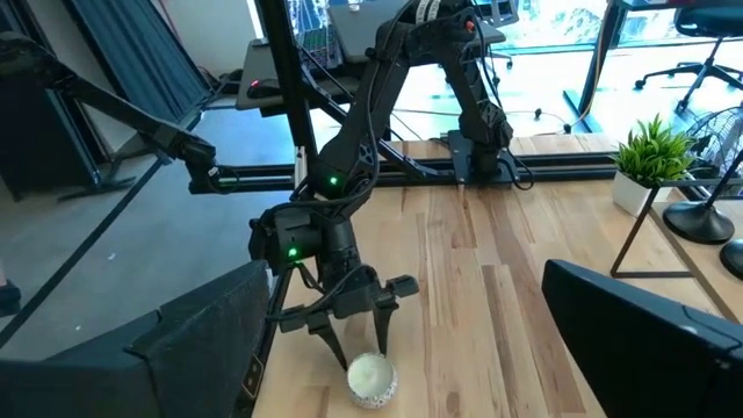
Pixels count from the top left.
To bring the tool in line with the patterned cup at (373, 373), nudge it left.
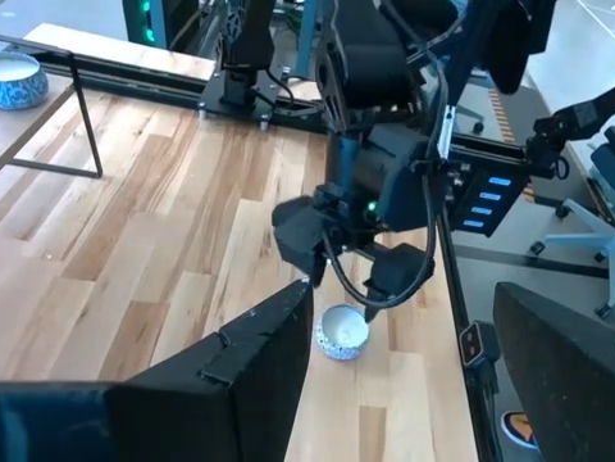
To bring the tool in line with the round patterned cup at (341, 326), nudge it left.
